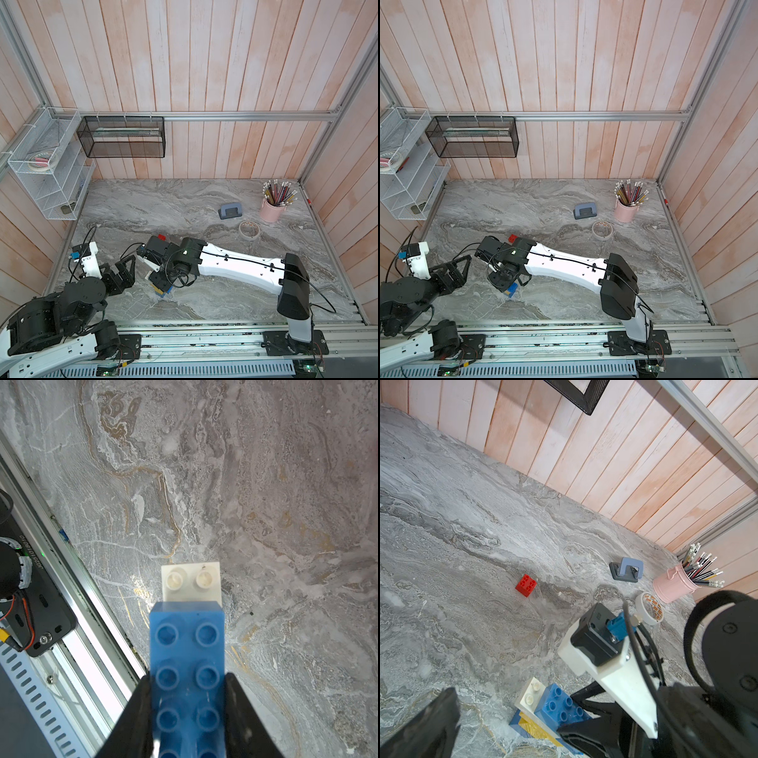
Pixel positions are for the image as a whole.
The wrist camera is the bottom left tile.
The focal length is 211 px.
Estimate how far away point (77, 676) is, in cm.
25.6
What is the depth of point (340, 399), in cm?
20.1
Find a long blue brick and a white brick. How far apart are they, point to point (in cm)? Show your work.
Long blue brick: pixel (186, 631), depth ≈ 8.5 cm
White brick: pixel (190, 581), depth ≈ 11.1 cm
Gap in the image plane ≈ 1.7 cm
Depth gap = 11.1 − 8.5 = 2.6 cm
Total distance = √(gap in the image plane² + depth gap²) = √(1.7² + 2.6²) = 3.1 cm
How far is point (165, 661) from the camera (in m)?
0.084
